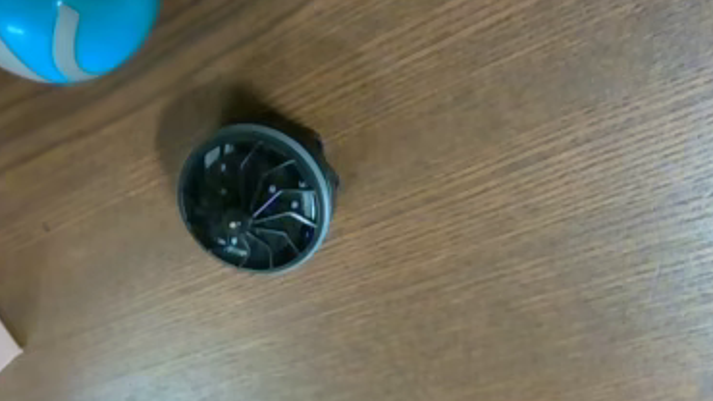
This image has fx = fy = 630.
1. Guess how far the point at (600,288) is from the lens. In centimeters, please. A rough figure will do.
22 cm
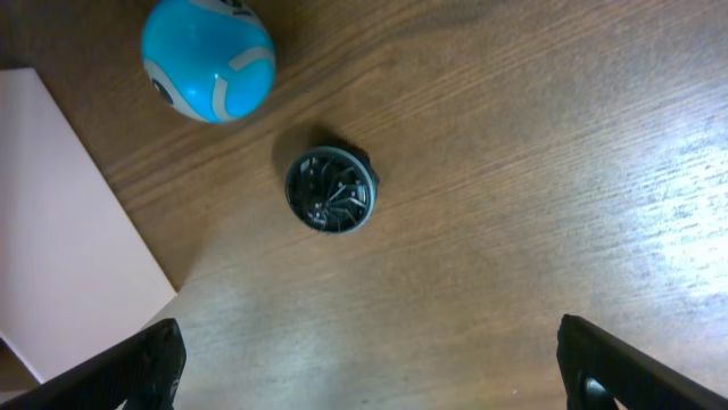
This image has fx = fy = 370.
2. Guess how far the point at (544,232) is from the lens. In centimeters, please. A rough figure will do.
21 cm
